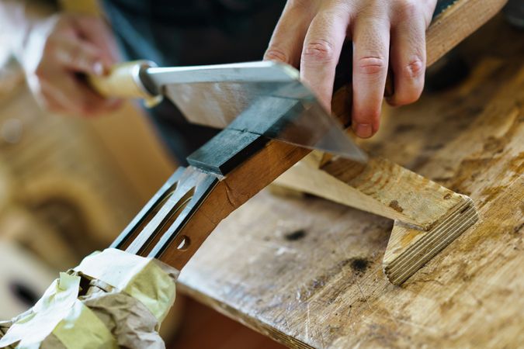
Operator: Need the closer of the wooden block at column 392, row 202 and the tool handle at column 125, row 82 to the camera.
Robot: the wooden block
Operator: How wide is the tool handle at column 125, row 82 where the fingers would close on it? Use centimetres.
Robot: roughly 3.0 cm
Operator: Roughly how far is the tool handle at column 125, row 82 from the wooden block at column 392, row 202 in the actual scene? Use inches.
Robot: roughly 10.2 in
